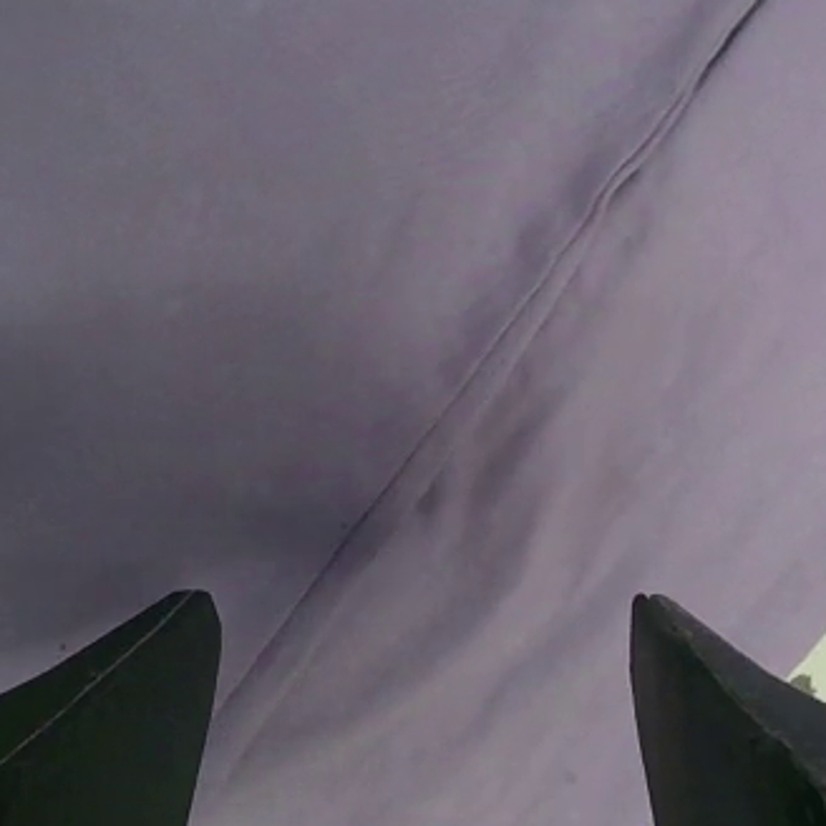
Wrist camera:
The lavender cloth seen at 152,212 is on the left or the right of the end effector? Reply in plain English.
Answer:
To reach the lavender cloth seen at 152,212, the hand has to go left.
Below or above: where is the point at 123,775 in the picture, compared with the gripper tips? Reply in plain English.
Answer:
In the picture, the point at 123,775 is below the gripper tips.
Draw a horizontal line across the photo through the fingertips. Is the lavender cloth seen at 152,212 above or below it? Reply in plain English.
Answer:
In the photo, the lavender cloth seen at 152,212 is above the fingertips.
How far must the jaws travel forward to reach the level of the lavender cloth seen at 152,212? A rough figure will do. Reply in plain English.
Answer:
The axial distance from the jaws to the lavender cloth seen at 152,212 is 0.03 m.
